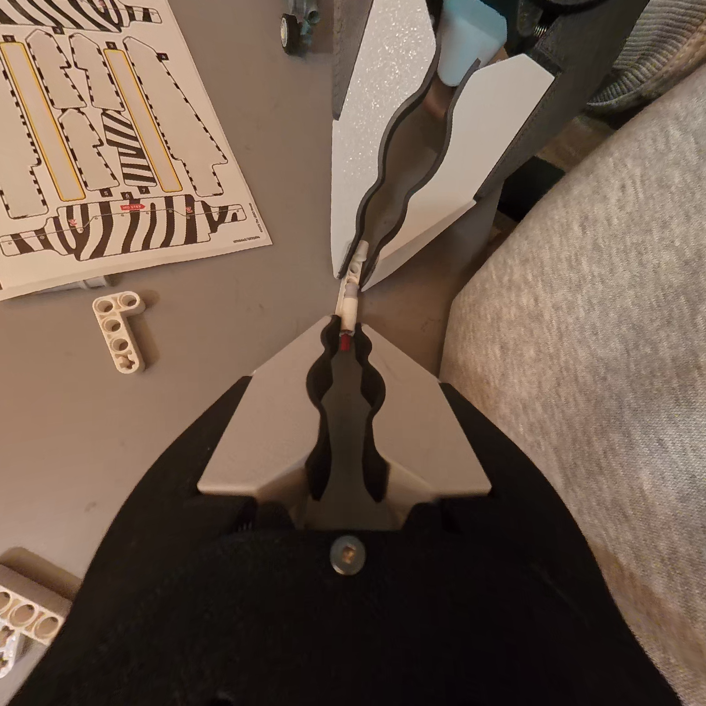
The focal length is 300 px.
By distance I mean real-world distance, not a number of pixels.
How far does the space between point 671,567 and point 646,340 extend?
0.240ft

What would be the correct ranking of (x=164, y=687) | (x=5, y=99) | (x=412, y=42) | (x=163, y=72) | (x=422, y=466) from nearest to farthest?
(x=164, y=687), (x=422, y=466), (x=412, y=42), (x=5, y=99), (x=163, y=72)

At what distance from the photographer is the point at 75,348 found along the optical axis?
114mm

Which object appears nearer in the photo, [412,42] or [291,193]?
[412,42]

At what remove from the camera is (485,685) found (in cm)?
3.8

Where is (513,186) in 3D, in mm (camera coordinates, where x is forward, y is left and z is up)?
(312, -169, 176)

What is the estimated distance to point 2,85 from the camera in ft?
0.39

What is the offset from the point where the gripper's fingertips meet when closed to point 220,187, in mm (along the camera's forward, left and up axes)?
(-8, 65, 66)

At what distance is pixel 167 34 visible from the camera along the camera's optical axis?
0.490ft

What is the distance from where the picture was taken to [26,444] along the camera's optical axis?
4.12 inches

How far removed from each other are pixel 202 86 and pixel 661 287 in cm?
22.3

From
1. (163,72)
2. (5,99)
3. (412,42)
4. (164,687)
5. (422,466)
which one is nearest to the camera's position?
(164,687)

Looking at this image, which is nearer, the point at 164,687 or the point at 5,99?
the point at 164,687

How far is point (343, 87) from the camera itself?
0.11 m

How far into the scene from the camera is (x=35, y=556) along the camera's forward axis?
100 millimetres

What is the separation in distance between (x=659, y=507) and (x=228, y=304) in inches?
7.01

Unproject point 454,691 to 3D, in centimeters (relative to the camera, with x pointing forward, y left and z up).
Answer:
(3.8, -1.3, -4.3)

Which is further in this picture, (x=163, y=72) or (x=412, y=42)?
(x=163, y=72)

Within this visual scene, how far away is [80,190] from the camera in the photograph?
12.1 cm

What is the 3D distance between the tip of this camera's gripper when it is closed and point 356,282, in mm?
22

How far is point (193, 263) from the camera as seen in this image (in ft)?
0.44

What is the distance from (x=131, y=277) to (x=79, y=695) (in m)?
0.13

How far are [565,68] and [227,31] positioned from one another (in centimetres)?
17.4

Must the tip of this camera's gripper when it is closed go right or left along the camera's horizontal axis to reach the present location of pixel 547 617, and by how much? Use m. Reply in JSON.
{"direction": "right", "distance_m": 0.028}

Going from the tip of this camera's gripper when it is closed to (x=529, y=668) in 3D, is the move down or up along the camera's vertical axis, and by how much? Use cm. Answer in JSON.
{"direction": "down", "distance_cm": 5.6}

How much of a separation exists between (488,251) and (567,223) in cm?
7.9

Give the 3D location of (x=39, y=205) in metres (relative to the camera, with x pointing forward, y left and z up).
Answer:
(0.116, 0.122, 0.057)
